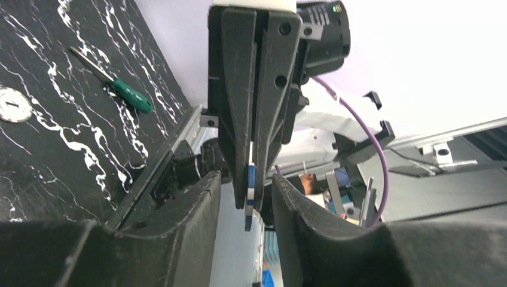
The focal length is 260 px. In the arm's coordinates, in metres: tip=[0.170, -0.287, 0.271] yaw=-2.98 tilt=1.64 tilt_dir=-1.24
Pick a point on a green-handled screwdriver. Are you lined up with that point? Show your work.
Green-handled screwdriver: at (122, 92)
Spot straight below the gripper: (244, 176)
Error right in the picture ≈ 0.022 m (as if seen from straight overhead; perspective puts the point's pixel left of the landing spot)
Error up in the picture ≈ 0.300 m
Picture right, in the arm's axes = (cos(yaw), sin(yaw)) = (cos(-2.98), sin(-2.98)) = (-0.987, -0.161)
Picture up, in the arm's axes = (-sin(yaw), cos(yaw)) = (0.161, -0.987)
Move = error right · picture right + error up · picture up = 0.022 · (-0.987, -0.161) + 0.300 · (0.161, -0.987) = (0.027, -0.300) m
New position = tip + move = (0.170, -0.287) + (0.027, -0.300) = (0.197, -0.587) m
Length of the move = √(0.027² + (-0.300)²) = 0.301 m
Lined up (within 0.02 m)? 0.301 ≥ 0.02, so no
